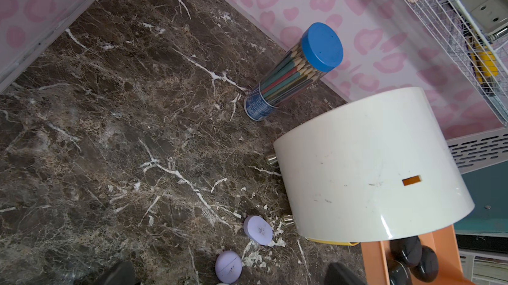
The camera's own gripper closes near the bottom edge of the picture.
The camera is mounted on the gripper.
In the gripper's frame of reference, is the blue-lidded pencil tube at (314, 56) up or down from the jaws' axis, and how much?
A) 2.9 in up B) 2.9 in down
A
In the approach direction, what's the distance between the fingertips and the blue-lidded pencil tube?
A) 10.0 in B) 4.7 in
A
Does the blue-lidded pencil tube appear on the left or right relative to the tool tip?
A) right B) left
A
